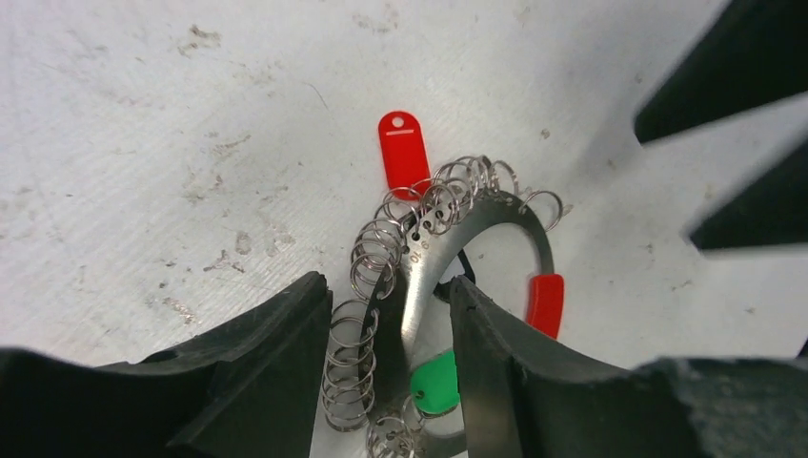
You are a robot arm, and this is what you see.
1. Trimming the picture strip by strip from its bottom, does the red-headed key at <399, 128> survive longer than the green key at <433, 381>?
yes
2. If the items were numbered upward starting from the bottom of the picture, which of the red-headed key at <399, 128> or the green key at <433, 381> gets the larger number?
the red-headed key
